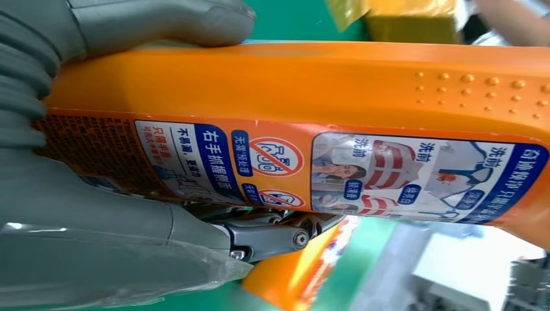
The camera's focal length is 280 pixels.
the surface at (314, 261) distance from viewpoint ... 345 mm.
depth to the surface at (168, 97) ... 96 mm.
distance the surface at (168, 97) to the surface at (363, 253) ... 590 mm.
